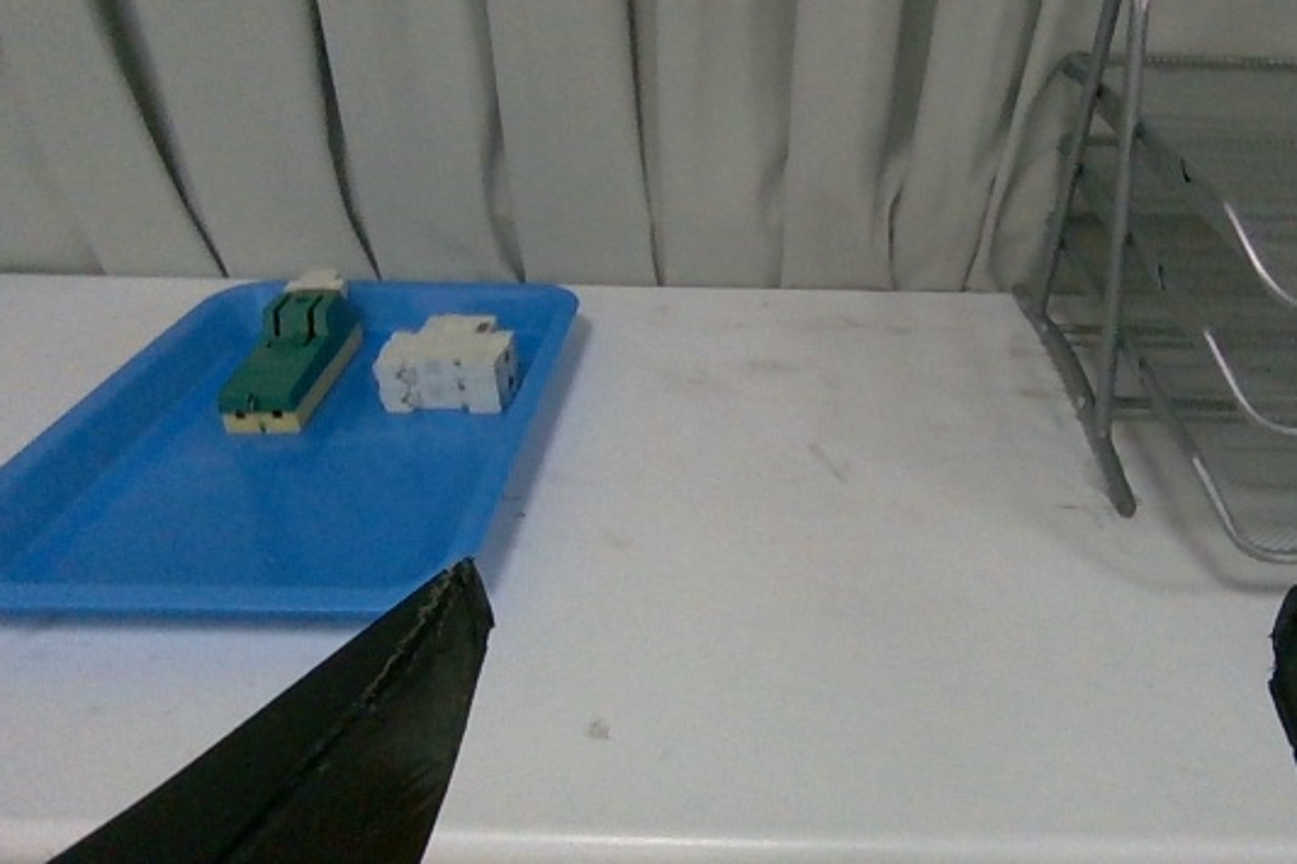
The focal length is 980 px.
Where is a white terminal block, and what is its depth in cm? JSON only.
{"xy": [446, 366], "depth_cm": 58.7}
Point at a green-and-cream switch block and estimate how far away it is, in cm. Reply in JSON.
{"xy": [293, 361], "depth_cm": 59.8}
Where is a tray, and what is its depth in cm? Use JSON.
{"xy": [149, 507], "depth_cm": 52.5}
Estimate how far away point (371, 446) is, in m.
0.576
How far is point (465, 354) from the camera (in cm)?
59.2
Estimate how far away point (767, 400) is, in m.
0.629
